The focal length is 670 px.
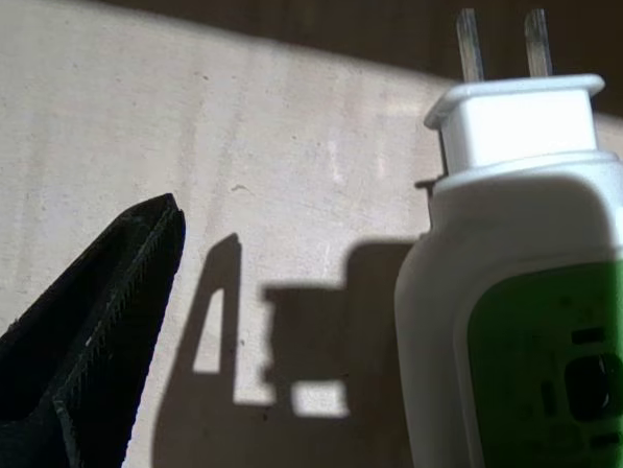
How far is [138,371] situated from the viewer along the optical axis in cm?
9.8

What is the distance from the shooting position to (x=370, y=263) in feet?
0.565

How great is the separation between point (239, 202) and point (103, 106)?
4.3cm

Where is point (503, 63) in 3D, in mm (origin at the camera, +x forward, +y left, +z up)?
(177, -52, 46)

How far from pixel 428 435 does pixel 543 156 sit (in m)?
0.047

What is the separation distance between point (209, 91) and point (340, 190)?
0.043 meters

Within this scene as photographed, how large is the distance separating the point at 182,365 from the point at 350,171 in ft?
0.213

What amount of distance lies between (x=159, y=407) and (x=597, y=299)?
11.8 centimetres

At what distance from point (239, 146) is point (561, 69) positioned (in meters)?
0.088

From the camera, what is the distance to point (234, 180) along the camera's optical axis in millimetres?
175

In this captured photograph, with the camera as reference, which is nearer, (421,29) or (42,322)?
(42,322)

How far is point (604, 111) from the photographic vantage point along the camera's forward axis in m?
0.175

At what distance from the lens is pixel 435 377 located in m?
0.098

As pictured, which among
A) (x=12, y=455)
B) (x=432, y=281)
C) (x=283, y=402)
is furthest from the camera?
(x=283, y=402)

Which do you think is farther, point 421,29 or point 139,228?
point 421,29

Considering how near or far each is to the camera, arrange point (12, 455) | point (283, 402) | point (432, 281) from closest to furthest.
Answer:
point (12, 455) → point (432, 281) → point (283, 402)

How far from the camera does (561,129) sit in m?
0.105

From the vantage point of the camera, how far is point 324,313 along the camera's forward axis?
17.2 centimetres

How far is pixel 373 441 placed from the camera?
169mm

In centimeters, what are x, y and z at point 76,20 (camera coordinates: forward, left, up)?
(18.6, 6.1, 5.6)

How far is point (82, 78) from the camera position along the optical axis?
0.182 metres

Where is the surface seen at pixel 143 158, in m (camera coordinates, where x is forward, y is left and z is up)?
(0.177, 0.042, 0.019)

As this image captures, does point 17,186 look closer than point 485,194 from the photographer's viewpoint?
No
